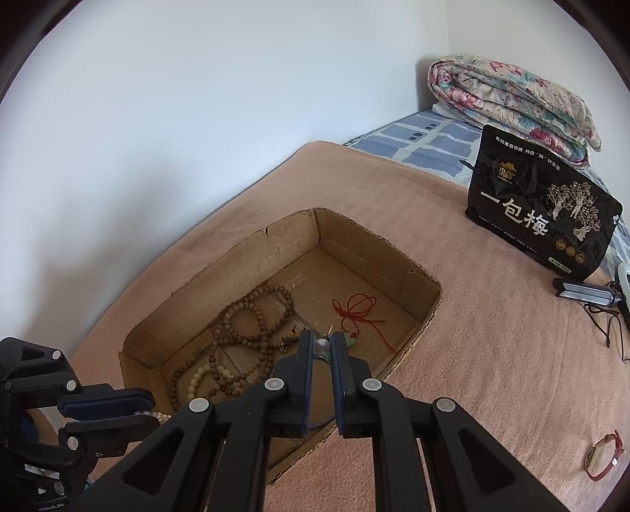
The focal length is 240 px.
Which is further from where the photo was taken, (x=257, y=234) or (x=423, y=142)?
(x=423, y=142)

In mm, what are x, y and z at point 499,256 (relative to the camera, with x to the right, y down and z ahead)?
(247, -23, 260)

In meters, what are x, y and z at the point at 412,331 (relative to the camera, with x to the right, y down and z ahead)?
(0.090, 0.055, 0.212)

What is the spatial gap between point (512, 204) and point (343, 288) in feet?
0.843

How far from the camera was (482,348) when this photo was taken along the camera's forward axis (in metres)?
0.193

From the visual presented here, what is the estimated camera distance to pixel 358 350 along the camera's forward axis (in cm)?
20.7

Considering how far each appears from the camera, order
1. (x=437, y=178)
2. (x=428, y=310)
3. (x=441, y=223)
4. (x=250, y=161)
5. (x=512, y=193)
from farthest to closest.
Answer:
1. (x=250, y=161)
2. (x=437, y=178)
3. (x=441, y=223)
4. (x=512, y=193)
5. (x=428, y=310)

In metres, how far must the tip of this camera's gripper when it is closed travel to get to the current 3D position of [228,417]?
0.071

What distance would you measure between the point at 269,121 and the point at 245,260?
307mm

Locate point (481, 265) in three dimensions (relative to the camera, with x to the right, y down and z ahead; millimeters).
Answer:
(207, -10, 254)

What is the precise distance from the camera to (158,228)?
0.329m

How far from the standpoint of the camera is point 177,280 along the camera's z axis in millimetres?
294

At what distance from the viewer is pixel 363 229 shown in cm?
22.0

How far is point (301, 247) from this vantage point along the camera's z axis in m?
0.279

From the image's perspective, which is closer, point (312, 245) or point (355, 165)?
point (312, 245)

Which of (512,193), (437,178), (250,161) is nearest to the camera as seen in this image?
(512,193)

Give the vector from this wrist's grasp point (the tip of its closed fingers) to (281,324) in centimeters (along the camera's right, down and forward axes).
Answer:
(-3.6, 1.4, 10.4)

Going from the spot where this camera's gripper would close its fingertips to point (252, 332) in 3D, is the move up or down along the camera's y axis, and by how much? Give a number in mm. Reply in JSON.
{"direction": "down", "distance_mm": 22}

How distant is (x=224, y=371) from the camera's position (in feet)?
0.668

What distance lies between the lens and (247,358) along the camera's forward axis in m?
0.214

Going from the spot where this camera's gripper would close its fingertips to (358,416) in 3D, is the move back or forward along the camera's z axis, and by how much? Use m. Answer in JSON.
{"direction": "back", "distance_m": 0.060}

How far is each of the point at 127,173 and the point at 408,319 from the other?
40.6cm

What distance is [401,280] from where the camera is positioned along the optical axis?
213 mm

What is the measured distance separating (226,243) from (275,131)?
249 mm

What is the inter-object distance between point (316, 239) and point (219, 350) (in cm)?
16.6

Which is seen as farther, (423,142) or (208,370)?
(423,142)

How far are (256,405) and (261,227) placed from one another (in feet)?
0.984
